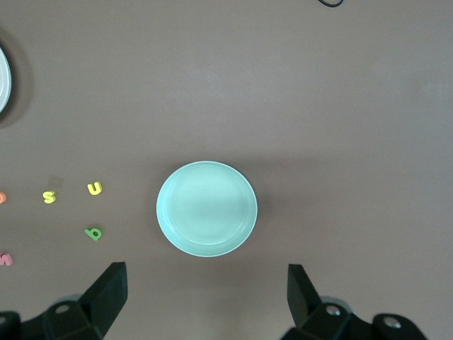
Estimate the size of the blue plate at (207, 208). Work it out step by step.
Real size: about 19.8 cm
Edges: (162, 186), (251, 231)
Size in the image = sqrt((251 - 162)^2 + (231 - 186)^2) = 100 px
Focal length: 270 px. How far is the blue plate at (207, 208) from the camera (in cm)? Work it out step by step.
Distance = focal length * real size / size in the image = 270 * 19.8 / 100 = 53.5 cm
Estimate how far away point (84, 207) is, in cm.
56.6
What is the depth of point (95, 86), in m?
0.520
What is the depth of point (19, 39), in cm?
50.4
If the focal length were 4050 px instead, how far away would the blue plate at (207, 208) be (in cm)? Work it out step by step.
Distance = focal length * real size / size in the image = 4050 * 19.8 / 100 = 801.9 cm
